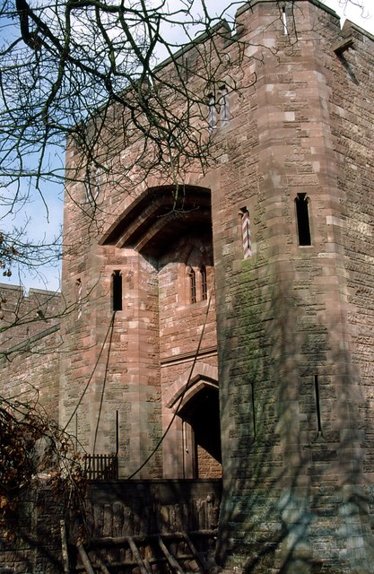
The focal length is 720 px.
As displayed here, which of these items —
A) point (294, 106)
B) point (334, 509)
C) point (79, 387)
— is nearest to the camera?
point (334, 509)

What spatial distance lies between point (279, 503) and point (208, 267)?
18.9 ft

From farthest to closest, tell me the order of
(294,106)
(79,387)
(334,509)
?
(79,387)
(294,106)
(334,509)

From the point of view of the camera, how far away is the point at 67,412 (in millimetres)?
15227

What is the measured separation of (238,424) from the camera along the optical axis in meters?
11.2

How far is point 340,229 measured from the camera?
11.3m

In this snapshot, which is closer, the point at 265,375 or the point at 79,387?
the point at 265,375

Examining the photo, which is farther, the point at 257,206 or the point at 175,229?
the point at 175,229

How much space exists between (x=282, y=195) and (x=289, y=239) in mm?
752

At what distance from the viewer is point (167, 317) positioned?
15242 mm

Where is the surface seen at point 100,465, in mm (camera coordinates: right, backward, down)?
(-1641, -13672, 3393)

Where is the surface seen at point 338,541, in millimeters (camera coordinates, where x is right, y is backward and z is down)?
(2055, -9727, 3448)

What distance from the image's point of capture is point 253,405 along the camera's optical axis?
11000 millimetres

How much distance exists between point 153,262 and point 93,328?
2075 millimetres

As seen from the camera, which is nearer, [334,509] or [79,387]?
[334,509]

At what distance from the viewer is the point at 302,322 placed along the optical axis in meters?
10.7

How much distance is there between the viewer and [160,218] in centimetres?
1505

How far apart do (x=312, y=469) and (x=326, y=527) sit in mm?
794

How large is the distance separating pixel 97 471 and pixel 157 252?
5.19 metres

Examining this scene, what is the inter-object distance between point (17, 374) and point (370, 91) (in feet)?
44.2

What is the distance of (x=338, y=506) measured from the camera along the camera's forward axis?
391 inches

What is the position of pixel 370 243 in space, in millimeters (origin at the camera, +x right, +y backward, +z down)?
(3036, -11844, -718)

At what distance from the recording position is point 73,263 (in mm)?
16219
